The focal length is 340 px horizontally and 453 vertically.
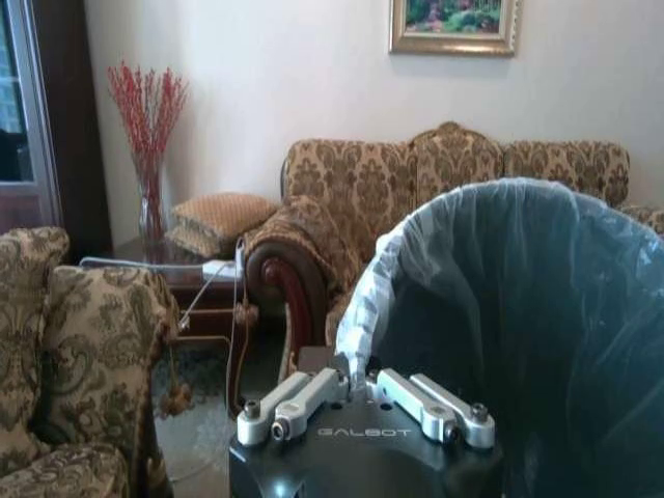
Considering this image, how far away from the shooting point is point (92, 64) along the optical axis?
6.600 ft

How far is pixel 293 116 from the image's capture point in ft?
7.04

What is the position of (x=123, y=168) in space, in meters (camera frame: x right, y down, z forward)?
(-1.337, -0.400, 2.124)

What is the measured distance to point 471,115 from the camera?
7.297ft

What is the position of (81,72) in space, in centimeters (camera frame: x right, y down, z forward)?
(-144.2, -76.9, 190.8)

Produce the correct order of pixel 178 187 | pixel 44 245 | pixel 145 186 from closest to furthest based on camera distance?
1. pixel 44 245
2. pixel 145 186
3. pixel 178 187

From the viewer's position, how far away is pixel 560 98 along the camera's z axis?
223.5 centimetres

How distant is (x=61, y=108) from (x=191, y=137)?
0.64 meters

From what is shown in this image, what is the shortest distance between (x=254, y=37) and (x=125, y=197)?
1119 millimetres

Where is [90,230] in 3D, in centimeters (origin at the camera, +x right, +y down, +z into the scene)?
(-143.7, -9.7, 197.2)

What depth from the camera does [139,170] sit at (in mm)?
1926

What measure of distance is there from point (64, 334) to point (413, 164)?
1.70 metres

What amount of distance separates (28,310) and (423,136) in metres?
1.94

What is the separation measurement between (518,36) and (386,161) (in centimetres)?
112.5

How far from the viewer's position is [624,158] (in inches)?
78.24

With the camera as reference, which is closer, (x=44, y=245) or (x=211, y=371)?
(x=44, y=245)

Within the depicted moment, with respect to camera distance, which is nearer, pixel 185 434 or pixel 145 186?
pixel 185 434

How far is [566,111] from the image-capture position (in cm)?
224.9

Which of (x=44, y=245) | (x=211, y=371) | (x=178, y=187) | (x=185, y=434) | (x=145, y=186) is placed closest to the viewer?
(x=44, y=245)

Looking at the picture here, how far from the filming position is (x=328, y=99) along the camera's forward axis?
7.050 ft

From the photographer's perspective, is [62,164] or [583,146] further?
[583,146]

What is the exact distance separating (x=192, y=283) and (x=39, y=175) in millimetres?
995

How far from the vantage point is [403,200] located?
1938 millimetres
